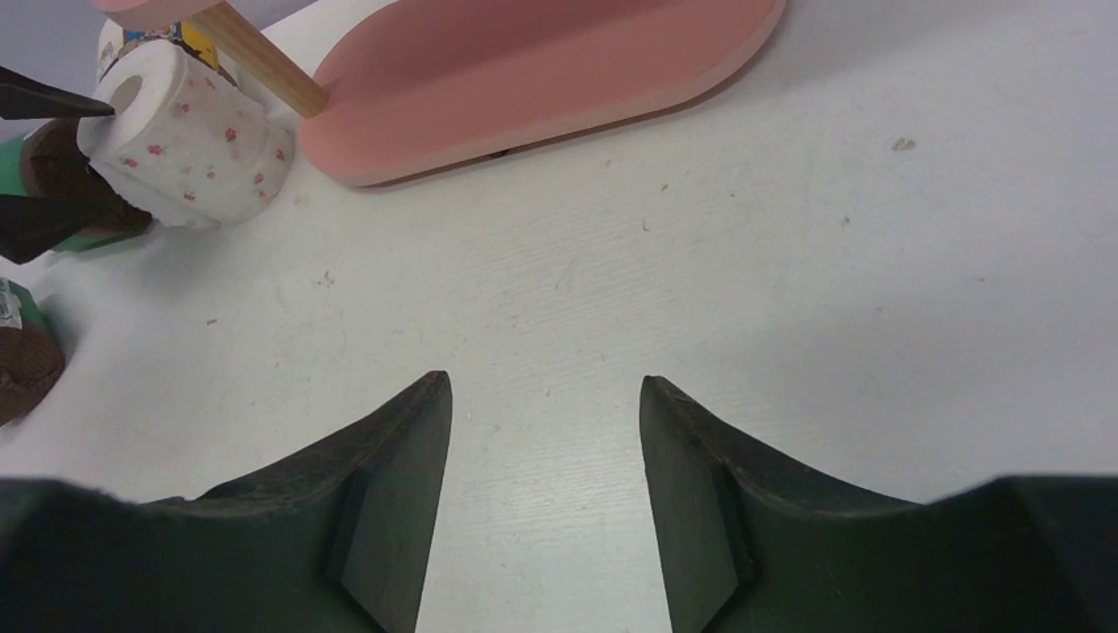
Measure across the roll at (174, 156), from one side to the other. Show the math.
Actual size ≈ 12.6 cm
Opposite edges: (138, 206), (229, 83)
Size in the image = sqrt((229 - 138)^2 + (206 - 83)^2) = 153 px
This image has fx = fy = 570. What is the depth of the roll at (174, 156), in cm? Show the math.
Distance from the camera = focal length * actual size / size in the image = 570 * 12.6 / 153 = 46.9 cm
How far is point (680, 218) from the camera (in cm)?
34.6
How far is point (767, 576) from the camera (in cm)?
6.1
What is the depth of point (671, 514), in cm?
11.0
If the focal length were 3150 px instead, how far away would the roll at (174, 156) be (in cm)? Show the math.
Distance from the camera = focal length * actual size / size in the image = 3150 * 12.6 / 153 = 259.4 cm
